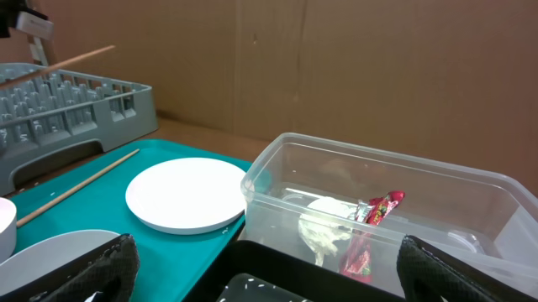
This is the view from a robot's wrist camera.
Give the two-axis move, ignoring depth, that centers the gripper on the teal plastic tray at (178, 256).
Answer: left 10.4 cm, then down 17.4 cm
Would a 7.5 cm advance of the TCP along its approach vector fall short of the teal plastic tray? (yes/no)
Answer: yes
